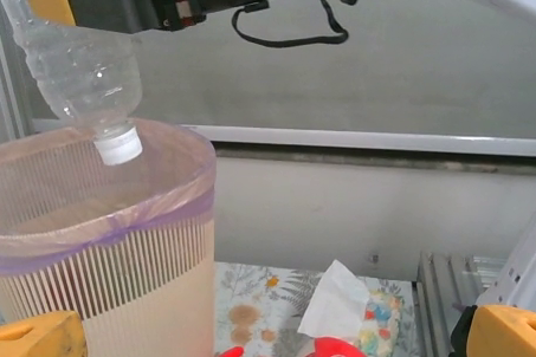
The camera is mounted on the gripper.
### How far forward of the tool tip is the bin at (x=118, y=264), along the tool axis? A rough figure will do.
approximately 27 centimeters

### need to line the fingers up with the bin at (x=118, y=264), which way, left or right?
left

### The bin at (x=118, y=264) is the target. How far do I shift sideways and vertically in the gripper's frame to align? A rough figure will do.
14 centimeters left, then 19 centimeters down

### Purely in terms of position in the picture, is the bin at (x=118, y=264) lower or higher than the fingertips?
higher

